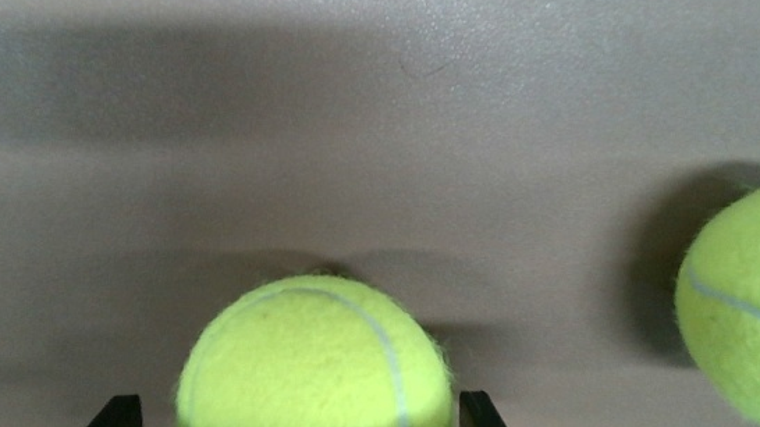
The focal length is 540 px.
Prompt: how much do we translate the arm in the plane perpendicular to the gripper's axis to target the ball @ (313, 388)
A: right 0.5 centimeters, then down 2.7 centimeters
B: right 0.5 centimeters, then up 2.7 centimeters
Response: B: right 0.5 centimeters, then up 2.7 centimeters

